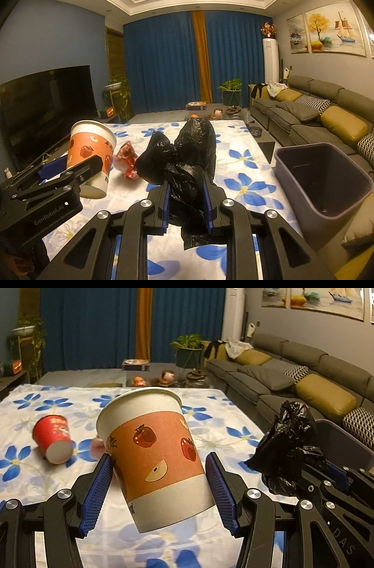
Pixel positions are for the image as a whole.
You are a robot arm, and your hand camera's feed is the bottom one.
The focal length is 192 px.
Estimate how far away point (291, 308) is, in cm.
186.4
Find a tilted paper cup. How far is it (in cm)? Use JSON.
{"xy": [152, 455], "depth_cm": 10.0}
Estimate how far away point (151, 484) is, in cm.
9.4
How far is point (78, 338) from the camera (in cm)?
288.3
